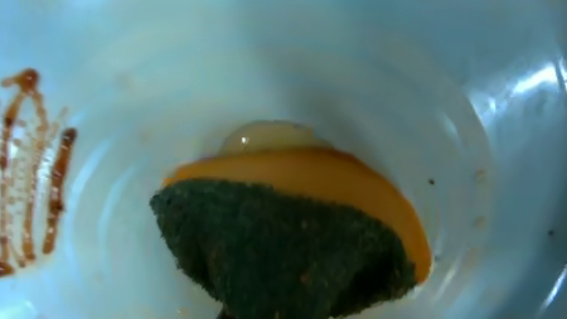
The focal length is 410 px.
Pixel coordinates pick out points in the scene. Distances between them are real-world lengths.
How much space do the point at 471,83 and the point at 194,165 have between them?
0.061 metres

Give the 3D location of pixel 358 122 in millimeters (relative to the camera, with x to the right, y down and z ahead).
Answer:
(16, -8, 88)

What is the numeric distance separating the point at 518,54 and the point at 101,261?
0.104 meters

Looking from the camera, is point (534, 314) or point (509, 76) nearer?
point (509, 76)

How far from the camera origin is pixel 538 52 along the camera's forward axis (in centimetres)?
8.5

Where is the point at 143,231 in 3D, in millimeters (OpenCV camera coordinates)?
(-33, 17, 95)

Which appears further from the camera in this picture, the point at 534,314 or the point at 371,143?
the point at 534,314

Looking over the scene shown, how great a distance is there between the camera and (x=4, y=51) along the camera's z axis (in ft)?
0.242

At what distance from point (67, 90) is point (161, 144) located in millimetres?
21

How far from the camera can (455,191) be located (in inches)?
3.86

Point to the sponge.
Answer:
[292, 238]

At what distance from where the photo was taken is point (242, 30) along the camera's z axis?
7.7 centimetres

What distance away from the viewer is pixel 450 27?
0.264 ft

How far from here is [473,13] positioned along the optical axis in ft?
0.261

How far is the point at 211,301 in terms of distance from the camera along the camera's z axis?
104mm

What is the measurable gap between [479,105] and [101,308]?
0.103 m

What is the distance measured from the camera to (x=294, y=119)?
8.7 centimetres
